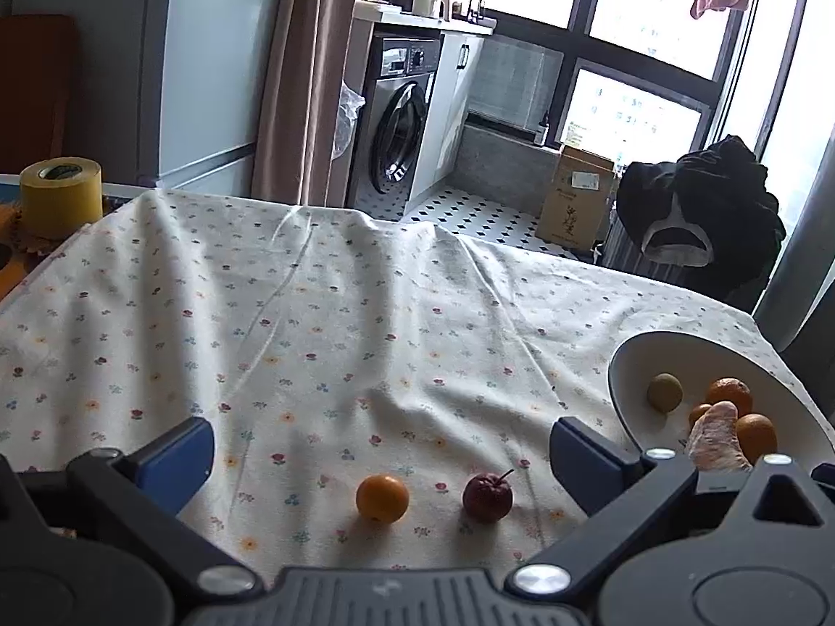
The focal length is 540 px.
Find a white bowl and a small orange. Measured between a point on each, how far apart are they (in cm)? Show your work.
White bowl: pixel (698, 361), depth ≈ 37.3 cm
Small orange: pixel (383, 499), depth ≈ 23.8 cm
Difference in the image plane ≈ 25.2 cm
Depth difference = 37.3 - 23.8 = 13.5 cm
Total distance = √(difference in the image plane² + depth difference²) = √(25.2² + 13.5²) = 28.6 cm
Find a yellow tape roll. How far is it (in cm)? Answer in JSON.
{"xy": [61, 188], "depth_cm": 39.0}
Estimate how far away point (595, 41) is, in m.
2.36
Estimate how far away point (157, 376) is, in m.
0.29
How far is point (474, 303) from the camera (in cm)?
43.8
